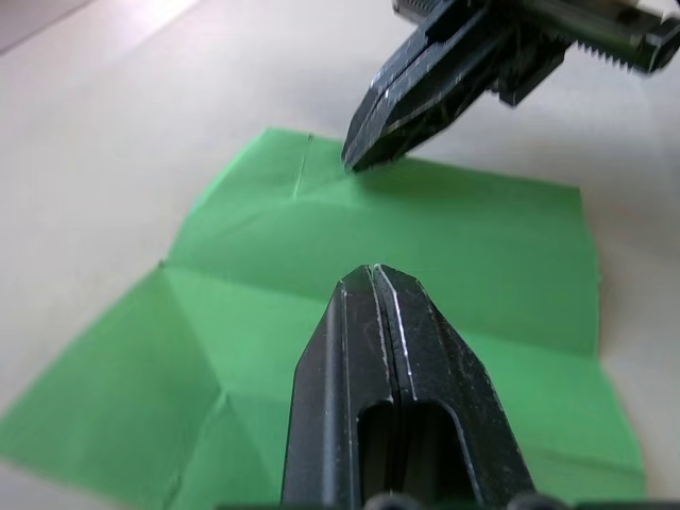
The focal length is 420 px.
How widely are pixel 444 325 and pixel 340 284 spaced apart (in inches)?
0.81

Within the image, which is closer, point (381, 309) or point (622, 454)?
point (381, 309)

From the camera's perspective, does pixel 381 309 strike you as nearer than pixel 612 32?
Yes

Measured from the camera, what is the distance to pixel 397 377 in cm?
6.1

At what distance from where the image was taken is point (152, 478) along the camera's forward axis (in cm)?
8.8

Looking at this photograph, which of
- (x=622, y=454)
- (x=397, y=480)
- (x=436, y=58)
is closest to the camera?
(x=397, y=480)

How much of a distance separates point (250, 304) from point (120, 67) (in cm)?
16.1

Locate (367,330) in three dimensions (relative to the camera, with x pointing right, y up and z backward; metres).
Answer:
(0.004, -0.012, -0.066)

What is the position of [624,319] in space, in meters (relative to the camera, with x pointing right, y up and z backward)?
(0.087, -0.020, -0.127)

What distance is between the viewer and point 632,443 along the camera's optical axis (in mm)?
105

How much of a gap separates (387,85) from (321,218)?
51mm

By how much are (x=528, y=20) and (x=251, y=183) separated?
10.8 centimetres

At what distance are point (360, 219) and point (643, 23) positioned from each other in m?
0.100

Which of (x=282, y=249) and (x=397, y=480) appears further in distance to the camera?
(x=282, y=249)

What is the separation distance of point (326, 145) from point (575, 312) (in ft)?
0.352

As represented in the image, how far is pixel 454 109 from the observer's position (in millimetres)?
143

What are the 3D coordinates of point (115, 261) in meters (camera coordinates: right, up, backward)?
(-0.071, -0.003, -0.131)

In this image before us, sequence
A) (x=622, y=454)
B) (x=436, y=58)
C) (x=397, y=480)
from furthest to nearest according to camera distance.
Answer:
(x=436, y=58) > (x=622, y=454) > (x=397, y=480)

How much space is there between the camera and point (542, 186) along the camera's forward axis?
15.8 cm

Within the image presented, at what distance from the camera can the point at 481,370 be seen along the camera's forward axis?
0.066 m

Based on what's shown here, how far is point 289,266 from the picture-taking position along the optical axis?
0.427 ft

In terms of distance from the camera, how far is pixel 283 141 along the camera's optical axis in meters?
0.168

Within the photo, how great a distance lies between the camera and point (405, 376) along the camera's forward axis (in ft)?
0.201
